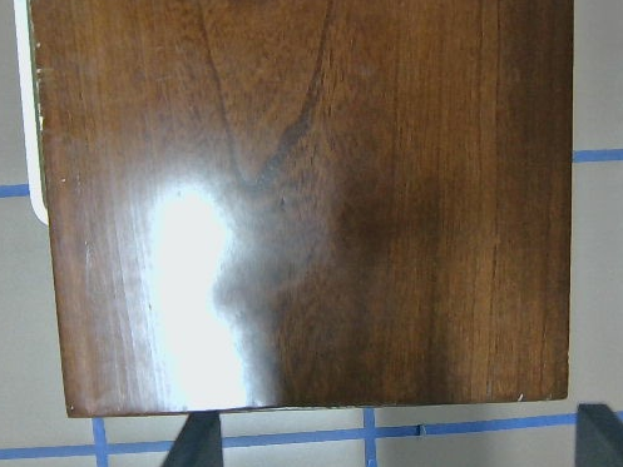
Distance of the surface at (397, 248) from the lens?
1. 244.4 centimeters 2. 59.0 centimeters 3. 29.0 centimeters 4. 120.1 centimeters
3. 29.0 centimeters
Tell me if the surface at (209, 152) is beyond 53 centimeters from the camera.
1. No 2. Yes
1. No
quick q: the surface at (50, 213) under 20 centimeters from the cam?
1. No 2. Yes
1. No
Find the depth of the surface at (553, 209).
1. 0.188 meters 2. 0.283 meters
2. 0.283 meters
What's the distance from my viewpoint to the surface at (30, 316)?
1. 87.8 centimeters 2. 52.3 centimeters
2. 52.3 centimeters
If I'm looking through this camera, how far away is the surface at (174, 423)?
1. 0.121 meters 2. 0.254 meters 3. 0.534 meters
3. 0.534 meters
